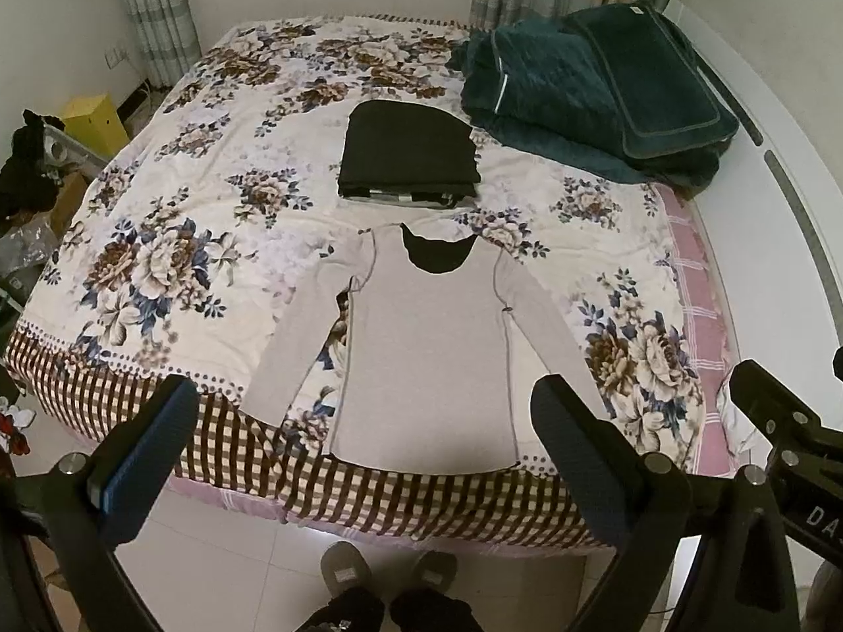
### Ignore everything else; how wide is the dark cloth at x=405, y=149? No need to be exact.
11in

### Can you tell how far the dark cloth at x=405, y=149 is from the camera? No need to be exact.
33in

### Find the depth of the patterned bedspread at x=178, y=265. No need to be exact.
32in

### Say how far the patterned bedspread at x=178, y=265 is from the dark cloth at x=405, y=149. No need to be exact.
21in

